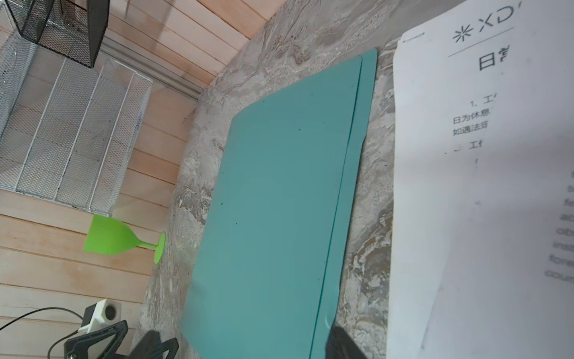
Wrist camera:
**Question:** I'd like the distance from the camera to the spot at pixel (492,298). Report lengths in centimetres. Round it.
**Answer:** 14 cm

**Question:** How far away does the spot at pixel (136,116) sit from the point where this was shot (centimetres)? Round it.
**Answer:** 60 cm

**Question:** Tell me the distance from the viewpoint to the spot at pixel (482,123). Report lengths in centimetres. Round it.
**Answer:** 17 cm

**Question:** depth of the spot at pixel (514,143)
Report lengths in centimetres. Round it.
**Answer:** 15 cm

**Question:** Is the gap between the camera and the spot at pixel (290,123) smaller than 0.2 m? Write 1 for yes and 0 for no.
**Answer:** 0

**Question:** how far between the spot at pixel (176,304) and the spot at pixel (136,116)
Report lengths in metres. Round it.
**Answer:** 0.42 m

